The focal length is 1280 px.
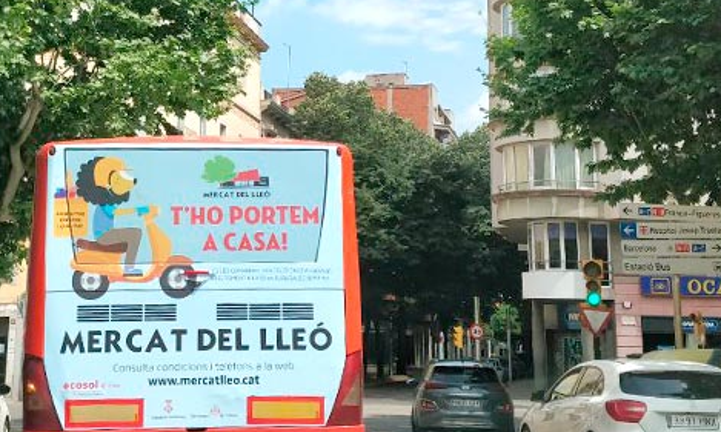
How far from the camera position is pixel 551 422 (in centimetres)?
1598

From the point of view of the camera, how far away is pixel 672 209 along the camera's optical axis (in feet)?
77.6

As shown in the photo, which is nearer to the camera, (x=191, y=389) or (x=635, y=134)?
(x=191, y=389)

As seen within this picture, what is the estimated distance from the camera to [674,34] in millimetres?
20805

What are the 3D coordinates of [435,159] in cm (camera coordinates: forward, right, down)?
(5816, 336, -258)

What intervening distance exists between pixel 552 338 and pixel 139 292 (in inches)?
1792

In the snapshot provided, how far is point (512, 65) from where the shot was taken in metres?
25.6

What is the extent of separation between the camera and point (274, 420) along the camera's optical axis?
9640 mm

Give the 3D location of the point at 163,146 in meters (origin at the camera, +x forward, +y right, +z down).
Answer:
(9.87, -1.54, -0.54)

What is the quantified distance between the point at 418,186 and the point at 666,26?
36.5 meters

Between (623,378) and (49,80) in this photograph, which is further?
(49,80)

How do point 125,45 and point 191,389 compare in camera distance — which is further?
point 125,45

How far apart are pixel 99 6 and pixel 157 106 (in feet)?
7.23

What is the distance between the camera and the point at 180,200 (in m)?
9.76

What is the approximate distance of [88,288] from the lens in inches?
373

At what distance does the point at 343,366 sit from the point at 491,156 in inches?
1748

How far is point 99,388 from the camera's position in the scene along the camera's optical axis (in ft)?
30.9

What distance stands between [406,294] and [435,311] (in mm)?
1582

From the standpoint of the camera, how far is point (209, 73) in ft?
81.6

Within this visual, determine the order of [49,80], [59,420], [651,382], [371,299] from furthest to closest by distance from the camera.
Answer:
[371,299]
[49,80]
[651,382]
[59,420]

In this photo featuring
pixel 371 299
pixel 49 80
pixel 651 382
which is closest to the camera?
pixel 651 382

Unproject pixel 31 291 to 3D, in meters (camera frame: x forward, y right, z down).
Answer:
(9.41, -2.46, 0.57)

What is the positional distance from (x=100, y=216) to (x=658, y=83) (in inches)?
554
